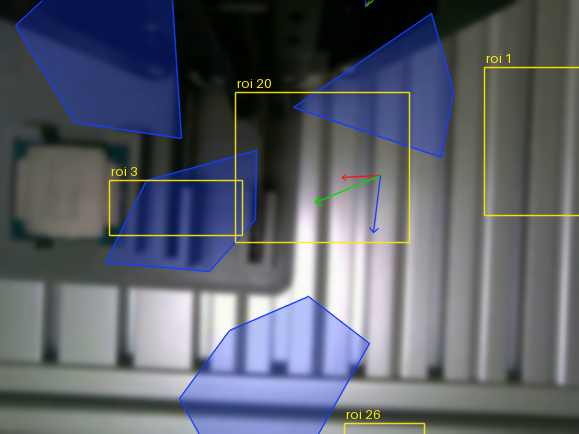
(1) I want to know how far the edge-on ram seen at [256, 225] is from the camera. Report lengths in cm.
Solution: 15.3
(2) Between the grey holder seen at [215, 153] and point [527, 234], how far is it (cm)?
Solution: 16.3
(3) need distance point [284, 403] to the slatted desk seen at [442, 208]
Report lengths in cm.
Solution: 13.1
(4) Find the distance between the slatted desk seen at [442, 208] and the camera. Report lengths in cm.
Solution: 18.3
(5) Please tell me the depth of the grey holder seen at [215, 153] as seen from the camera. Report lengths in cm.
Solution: 17.4
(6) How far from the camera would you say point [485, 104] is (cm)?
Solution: 18.1
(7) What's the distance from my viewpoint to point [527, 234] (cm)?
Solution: 18.1
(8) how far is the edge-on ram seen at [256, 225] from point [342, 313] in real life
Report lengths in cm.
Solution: 6.9
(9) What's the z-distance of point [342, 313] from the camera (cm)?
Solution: 18.3
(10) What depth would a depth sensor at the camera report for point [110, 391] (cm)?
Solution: 18.4
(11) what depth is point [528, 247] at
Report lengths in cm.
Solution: 18.0
